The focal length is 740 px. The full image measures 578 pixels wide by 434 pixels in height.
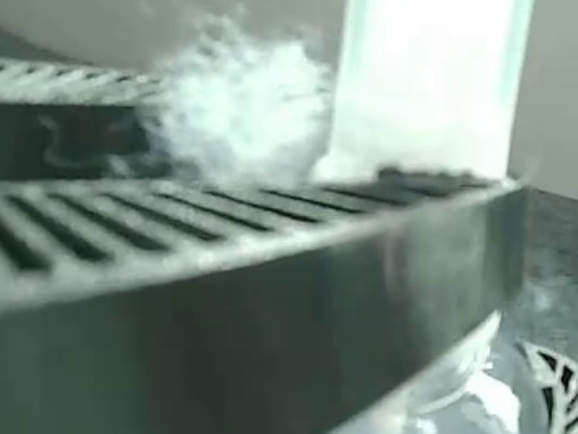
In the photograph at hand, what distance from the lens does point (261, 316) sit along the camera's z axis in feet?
0.18

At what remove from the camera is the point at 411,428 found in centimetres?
9.6

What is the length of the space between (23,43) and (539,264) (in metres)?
0.53

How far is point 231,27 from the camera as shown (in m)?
0.58

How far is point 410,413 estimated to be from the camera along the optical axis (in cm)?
9.5

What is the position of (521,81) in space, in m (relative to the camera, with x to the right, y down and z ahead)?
(0.149, -0.088, 0.460)

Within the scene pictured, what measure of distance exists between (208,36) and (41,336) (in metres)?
0.57

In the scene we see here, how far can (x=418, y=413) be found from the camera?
9.5cm

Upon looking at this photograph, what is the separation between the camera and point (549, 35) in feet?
1.44

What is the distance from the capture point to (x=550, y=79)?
448mm

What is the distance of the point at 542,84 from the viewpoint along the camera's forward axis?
453 mm

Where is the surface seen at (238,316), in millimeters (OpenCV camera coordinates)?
(-4, 7, 54)

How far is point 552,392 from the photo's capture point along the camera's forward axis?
0.10m

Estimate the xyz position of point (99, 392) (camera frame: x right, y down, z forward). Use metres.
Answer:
(-0.011, 0.011, 0.047)
